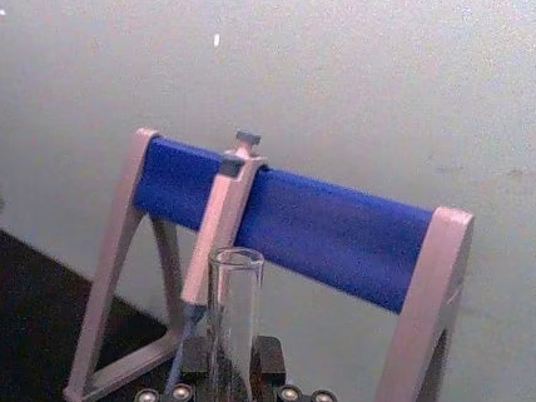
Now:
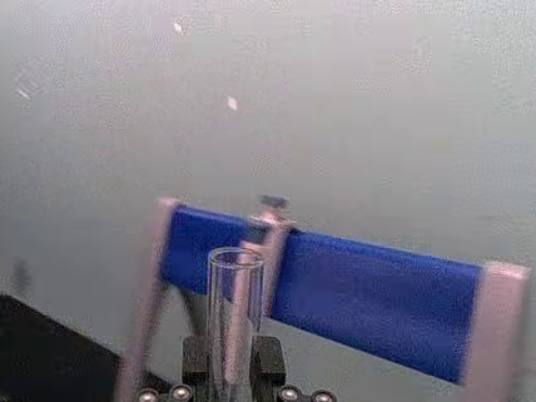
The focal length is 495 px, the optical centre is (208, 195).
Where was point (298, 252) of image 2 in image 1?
[267, 187]
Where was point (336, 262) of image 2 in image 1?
[302, 199]
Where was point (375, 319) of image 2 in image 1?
[332, 254]
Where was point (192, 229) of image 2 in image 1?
[168, 161]
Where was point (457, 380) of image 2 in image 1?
[399, 310]
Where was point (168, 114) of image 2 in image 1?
[151, 43]
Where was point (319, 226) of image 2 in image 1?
[290, 165]
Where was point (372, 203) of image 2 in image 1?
[342, 147]
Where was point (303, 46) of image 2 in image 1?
out of view
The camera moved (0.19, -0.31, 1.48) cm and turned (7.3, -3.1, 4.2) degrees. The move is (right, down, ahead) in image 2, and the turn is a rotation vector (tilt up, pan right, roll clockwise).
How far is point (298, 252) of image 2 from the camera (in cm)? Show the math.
In image 1: (267, 187)
Lens distortion: small
With the camera's turn undone = (267, 187) rotated by (-7.3, 3.1, -4.2) degrees = (296, 245)
Shift in y = 245 - 252 = -7 px, too small to triangulate
Depth ~ 35.5 cm
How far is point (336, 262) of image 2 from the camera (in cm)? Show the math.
In image 1: (302, 199)
Lens distortion: small
With the camera's turn undone = (302, 199) rotated by (-7.3, 3.1, -4.2) degrees = (333, 255)
Shift in y = 255 - 262 = -7 px, too small to triangulate
Depth ~ 33.7 cm
